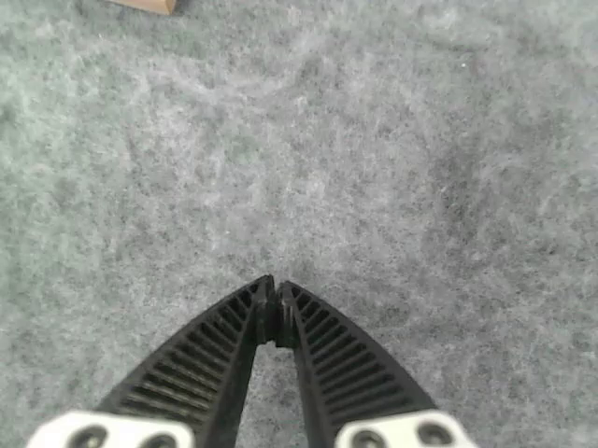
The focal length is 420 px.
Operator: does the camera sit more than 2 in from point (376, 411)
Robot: Yes
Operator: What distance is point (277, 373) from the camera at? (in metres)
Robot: 0.131 m
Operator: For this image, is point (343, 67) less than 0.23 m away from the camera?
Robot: Yes
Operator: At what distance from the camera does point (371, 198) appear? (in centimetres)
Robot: 13.8 cm
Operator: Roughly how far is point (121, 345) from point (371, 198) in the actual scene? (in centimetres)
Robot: 8.9 cm
